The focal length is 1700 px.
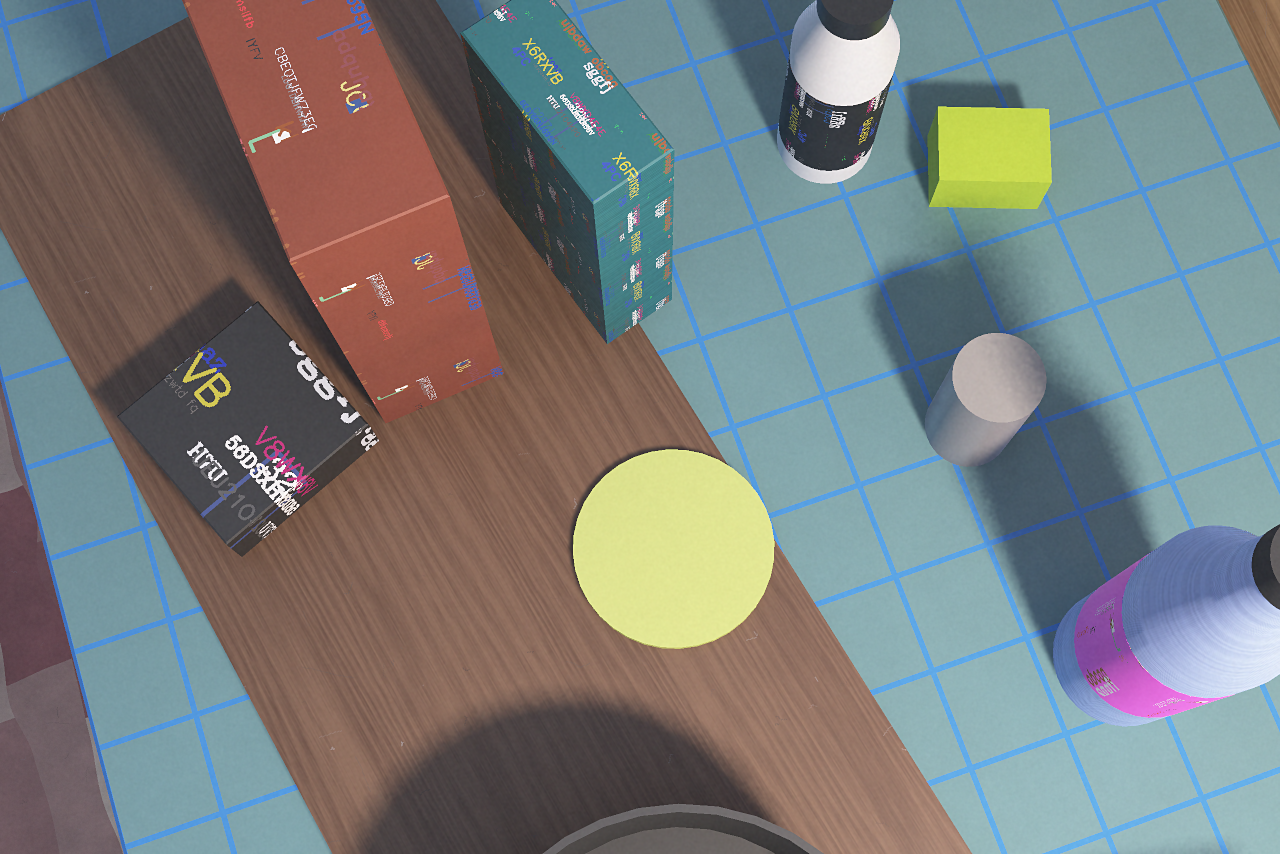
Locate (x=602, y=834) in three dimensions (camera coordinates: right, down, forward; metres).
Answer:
(-0.015, 0.159, 0.663)

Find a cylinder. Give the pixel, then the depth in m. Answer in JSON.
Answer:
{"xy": [985, 399], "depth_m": 0.695}

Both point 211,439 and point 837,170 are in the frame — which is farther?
point 837,170

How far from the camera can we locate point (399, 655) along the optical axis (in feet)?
2.441

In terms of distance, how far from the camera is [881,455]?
76.7 centimetres

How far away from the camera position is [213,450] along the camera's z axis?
73.9 cm

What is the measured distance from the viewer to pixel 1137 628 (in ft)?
2.014

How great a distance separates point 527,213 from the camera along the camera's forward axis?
0.751 m

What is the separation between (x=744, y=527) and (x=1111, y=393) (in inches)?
7.09

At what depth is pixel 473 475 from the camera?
2.509ft

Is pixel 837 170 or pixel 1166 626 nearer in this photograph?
pixel 1166 626

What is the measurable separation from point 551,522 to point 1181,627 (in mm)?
285

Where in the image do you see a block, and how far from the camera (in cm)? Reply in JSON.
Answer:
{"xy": [989, 157], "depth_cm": 77.1}

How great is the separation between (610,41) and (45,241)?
28.4 centimetres

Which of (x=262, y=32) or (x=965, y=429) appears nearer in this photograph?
(x=262, y=32)

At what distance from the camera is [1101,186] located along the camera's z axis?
2.625 feet

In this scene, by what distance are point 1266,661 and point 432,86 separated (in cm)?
46.1

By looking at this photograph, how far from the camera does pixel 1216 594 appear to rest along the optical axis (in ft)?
1.863

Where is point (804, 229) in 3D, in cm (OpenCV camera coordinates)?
(7.7, -9.3, 79.6)
